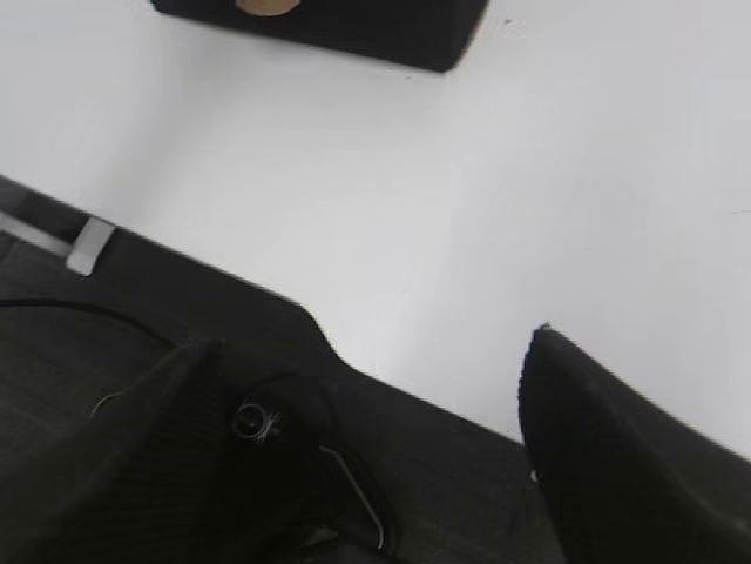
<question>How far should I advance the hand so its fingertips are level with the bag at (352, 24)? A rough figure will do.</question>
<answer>0.30 m</answer>
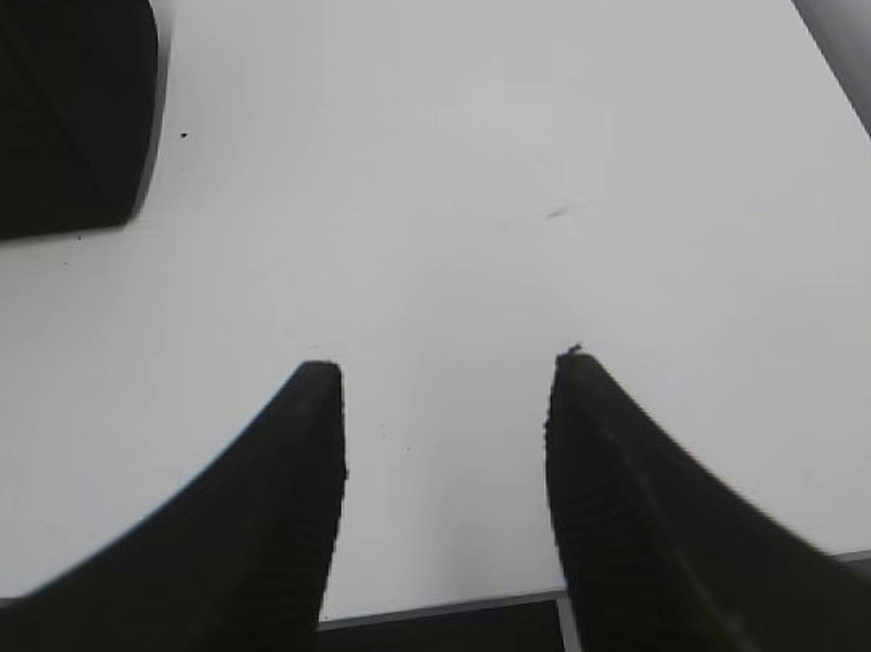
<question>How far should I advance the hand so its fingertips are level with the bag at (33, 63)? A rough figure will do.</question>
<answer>0.19 m</answer>
